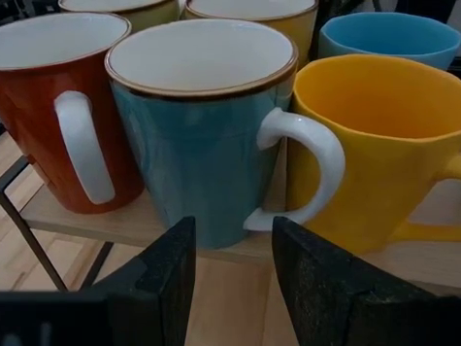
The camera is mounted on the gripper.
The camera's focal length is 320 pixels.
<question>Quick check: is the teal mug at (201, 88) too wide for fingers that open to 7 in? Return a boolean.</question>
<answer>false</answer>
<question>Thinking about the teal mug at (201, 88), would the yellow faceted mug at (399, 110) need to go farther away from the camera or closer to the camera to end up in the same spot?</question>
<answer>closer</answer>
<question>In this wrist-camera shot, is the yellow faceted mug at (399, 110) to the right or the left of the red-brown mug at (48, 64)?</question>
<answer>right</answer>
